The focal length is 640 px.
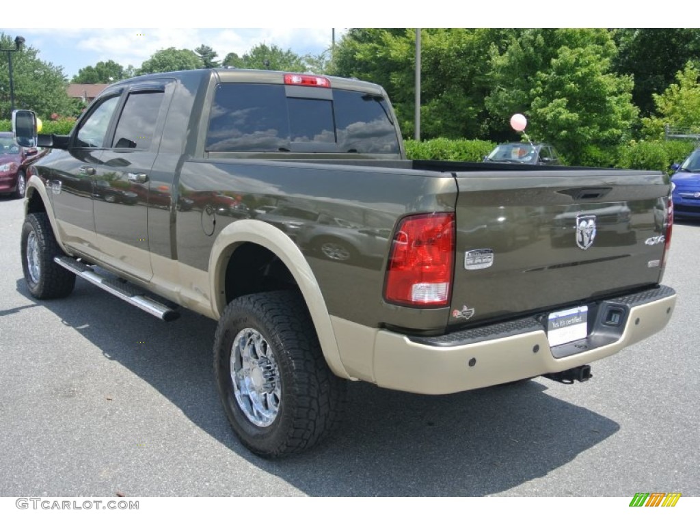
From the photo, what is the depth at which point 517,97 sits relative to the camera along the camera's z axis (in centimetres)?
2427

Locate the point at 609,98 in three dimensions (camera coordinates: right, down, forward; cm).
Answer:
(903, -570, 2225)

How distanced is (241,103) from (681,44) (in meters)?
37.2

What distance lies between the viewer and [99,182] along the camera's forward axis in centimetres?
476

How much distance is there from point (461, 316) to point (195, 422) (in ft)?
6.08

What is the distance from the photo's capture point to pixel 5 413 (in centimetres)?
378

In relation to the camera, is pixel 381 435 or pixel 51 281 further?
pixel 51 281

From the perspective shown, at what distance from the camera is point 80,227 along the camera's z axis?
206 inches

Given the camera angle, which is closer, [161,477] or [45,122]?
[161,477]

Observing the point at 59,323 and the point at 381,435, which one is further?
the point at 59,323

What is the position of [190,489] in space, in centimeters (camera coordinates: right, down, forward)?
(-75, 106, 299)

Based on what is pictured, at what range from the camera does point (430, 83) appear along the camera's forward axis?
34.2 metres

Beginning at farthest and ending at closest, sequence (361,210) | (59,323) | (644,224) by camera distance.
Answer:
(59,323), (644,224), (361,210)

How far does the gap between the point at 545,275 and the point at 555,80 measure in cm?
2150

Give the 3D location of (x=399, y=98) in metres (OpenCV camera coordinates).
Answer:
(2.79, -9.25, 35.97)

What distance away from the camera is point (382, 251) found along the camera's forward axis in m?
2.62

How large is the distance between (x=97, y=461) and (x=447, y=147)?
65.5ft

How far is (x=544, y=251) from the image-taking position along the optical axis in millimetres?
2869

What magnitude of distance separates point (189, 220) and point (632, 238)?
2.45m

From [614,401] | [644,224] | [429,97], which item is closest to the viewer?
[644,224]

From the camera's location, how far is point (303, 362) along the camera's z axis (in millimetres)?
3023

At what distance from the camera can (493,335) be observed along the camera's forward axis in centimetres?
268

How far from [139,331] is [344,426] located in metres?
2.47
